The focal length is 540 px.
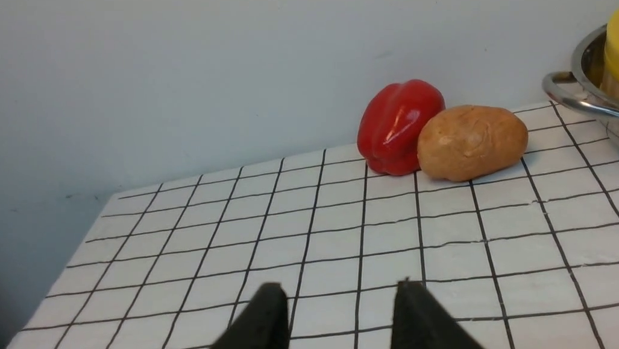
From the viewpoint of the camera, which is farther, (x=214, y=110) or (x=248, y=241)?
(x=214, y=110)

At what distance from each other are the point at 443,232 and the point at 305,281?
0.113m

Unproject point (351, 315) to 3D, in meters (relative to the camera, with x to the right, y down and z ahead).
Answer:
(0.029, 0.095, 0.366)

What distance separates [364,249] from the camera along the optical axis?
0.425 m

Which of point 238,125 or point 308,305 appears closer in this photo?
point 308,305

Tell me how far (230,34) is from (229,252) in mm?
220

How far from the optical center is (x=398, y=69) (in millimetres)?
555

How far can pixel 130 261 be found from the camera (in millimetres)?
499

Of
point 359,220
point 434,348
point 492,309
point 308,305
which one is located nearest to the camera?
point 434,348

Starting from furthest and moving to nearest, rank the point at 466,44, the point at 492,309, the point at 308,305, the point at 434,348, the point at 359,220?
the point at 466,44, the point at 359,220, the point at 308,305, the point at 492,309, the point at 434,348

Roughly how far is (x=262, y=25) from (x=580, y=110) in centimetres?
30.3

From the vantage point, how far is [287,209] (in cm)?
50.6

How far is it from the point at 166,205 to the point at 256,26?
206mm

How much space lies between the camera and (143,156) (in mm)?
621

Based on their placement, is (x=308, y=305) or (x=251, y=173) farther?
(x=251, y=173)

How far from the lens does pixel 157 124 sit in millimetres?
602

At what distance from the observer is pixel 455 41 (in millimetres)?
538

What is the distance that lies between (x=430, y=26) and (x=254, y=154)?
231 mm

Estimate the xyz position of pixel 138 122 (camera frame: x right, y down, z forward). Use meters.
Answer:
(-0.185, -0.057, 0.601)

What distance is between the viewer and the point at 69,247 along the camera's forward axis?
69.2 centimetres

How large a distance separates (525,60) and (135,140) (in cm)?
42.2

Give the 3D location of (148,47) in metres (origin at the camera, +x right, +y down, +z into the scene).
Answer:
(-0.162, -0.128, 0.559)

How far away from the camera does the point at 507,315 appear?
33.3cm
